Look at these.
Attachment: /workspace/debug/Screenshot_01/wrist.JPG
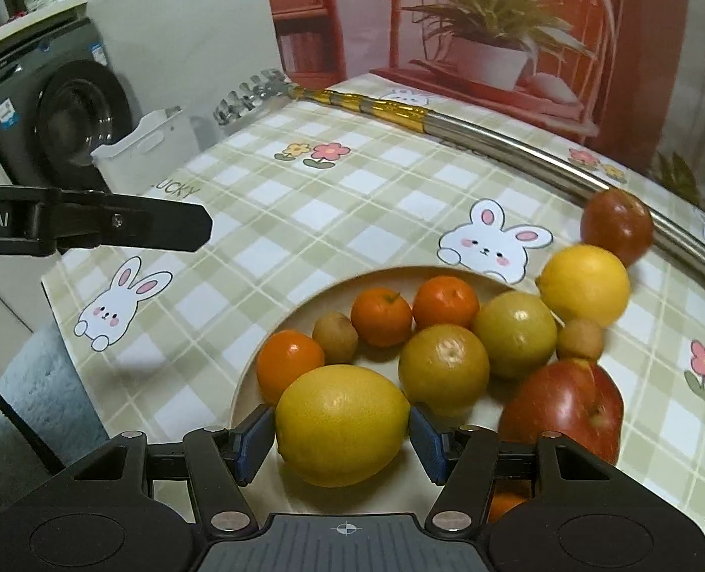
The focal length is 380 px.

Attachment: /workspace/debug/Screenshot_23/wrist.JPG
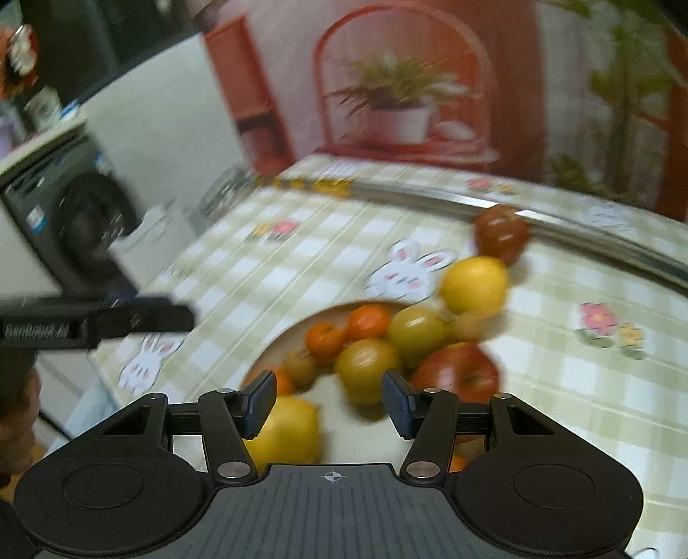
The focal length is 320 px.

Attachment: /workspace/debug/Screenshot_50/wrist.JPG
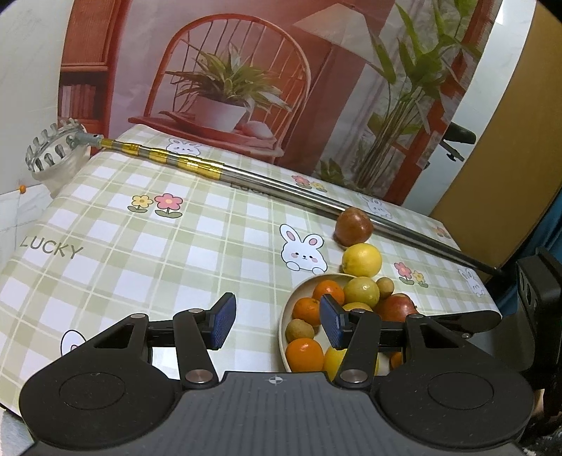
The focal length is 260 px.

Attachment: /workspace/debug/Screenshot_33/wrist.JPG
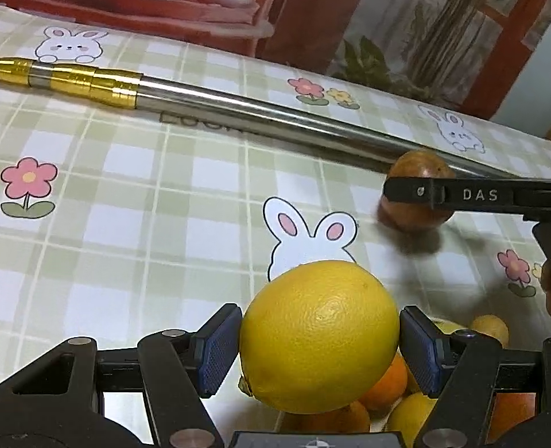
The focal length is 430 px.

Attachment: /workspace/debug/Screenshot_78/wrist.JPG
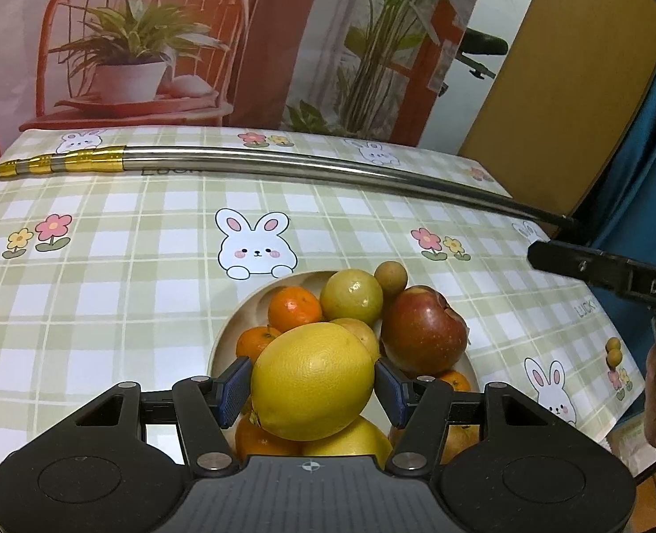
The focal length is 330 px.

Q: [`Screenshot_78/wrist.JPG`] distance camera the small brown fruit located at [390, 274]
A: That's 249 mm.
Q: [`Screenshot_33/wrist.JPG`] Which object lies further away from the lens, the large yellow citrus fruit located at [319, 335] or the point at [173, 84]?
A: Probably the point at [173, 84].
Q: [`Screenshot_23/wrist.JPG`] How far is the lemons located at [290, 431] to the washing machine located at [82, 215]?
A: Estimated: 1462 mm.
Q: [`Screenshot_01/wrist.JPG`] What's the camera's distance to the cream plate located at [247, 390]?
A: 190 mm or so.
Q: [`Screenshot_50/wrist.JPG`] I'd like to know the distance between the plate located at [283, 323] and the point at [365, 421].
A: That's roughly 209 mm.
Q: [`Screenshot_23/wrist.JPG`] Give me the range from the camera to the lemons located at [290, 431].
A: About 192 mm.
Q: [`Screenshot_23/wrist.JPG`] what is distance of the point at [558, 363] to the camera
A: The camera is 216 mm from the point at [558, 363].
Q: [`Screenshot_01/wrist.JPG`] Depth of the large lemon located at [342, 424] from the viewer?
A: Roughly 121 mm.
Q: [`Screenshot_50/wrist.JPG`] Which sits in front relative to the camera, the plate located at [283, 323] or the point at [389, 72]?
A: Should be the plate located at [283, 323].
